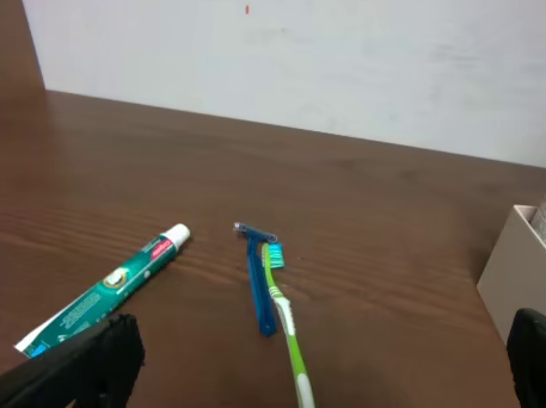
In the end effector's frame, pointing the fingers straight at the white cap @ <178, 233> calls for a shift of 12.3cm left and 11.2cm down.
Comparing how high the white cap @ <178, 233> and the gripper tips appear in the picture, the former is higher.
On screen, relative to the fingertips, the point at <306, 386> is lower.
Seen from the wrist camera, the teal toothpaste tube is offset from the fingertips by 15.8cm left.
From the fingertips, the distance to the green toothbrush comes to 26.6cm.
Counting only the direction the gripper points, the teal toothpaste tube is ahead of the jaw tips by 14.8cm.
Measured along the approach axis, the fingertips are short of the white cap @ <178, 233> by 22.5cm.
